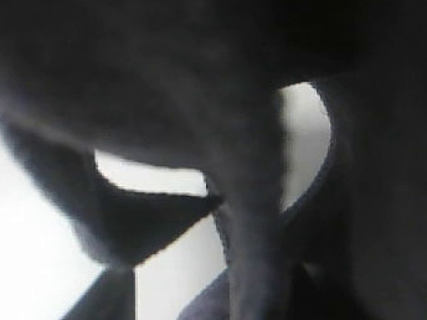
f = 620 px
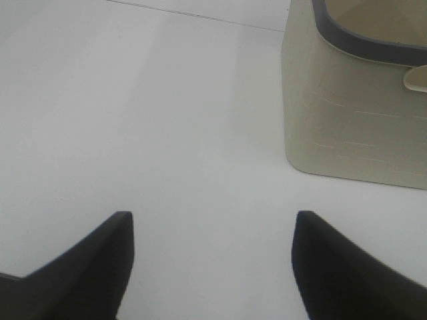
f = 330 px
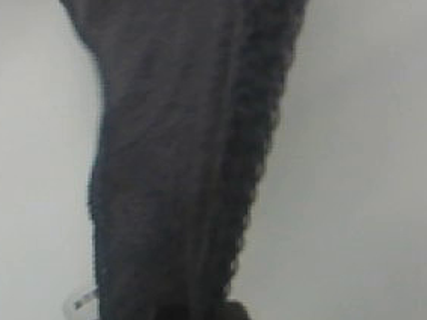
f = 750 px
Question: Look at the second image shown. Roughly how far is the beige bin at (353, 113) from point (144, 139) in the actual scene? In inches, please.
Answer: 10.3 inches

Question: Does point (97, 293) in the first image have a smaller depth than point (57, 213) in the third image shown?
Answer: yep

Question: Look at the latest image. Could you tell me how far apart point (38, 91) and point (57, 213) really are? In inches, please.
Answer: 2.1 inches

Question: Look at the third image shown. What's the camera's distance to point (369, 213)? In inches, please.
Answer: 14.8 inches

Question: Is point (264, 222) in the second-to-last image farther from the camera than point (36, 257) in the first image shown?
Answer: yep

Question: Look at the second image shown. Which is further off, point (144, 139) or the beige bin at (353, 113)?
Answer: point (144, 139)

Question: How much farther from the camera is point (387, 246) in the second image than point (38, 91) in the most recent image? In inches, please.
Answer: 2.1 inches

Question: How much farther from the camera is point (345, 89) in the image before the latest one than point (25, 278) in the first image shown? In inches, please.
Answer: 5.2 inches

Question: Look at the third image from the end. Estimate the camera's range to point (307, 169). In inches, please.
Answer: 8.0 inches

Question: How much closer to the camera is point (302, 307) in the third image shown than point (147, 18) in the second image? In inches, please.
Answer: 10.9 inches

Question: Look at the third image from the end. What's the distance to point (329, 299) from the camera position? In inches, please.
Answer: 4.0 inches

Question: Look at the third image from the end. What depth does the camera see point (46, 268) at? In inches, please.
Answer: 7.9 inches

